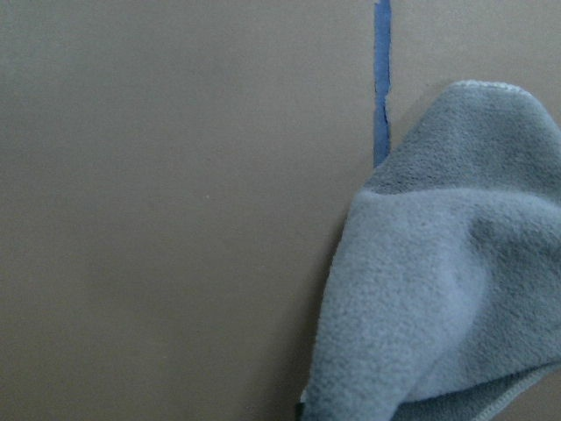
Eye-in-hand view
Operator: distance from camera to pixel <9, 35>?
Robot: 0.252 meters
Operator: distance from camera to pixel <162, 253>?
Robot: 0.233 meters
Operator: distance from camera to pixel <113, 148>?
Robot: 0.240 meters
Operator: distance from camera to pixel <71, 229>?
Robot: 0.239 meters
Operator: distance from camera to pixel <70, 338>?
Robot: 0.234 meters
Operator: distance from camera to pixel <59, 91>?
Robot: 0.246 meters
